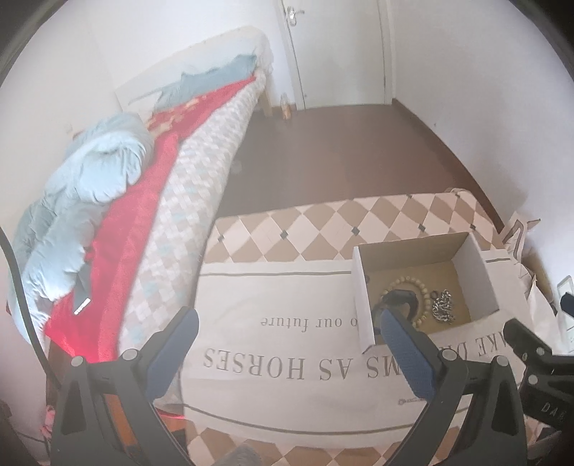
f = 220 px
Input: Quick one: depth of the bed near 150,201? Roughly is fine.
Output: 0.45 m
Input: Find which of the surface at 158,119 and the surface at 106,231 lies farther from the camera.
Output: The surface at 158,119
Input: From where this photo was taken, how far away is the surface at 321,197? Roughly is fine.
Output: 1.07 m
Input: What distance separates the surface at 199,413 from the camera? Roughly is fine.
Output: 0.22 m
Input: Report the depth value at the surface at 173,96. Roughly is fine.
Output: 1.28 m
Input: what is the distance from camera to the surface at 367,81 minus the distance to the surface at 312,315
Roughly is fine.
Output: 1.23 m
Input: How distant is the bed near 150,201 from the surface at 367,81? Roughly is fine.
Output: 2.03 m
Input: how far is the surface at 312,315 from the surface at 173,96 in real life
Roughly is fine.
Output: 1.87 m
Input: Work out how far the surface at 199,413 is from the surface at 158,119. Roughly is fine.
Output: 1.65 m
